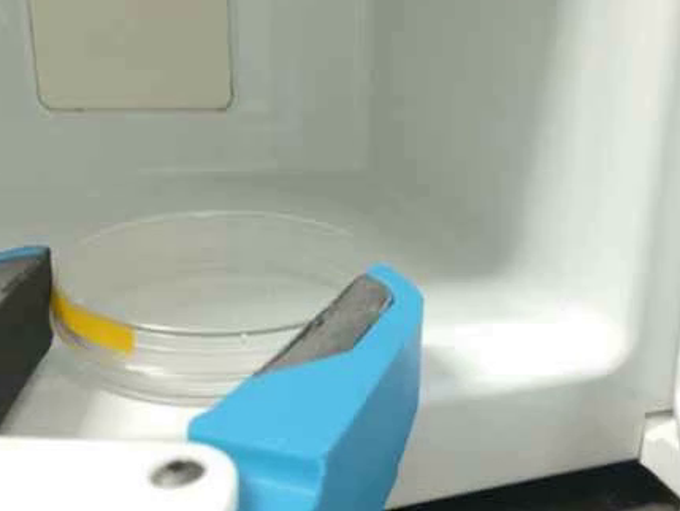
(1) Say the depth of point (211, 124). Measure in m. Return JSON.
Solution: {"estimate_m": 0.397}
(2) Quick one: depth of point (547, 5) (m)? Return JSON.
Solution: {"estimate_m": 0.226}
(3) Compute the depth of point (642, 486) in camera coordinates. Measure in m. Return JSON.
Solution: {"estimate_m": 0.208}
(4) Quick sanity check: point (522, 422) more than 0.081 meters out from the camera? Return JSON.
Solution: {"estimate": true}
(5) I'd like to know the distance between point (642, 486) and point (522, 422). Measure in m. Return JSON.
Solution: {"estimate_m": 0.047}
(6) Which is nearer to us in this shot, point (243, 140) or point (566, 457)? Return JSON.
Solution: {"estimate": "point (566, 457)"}
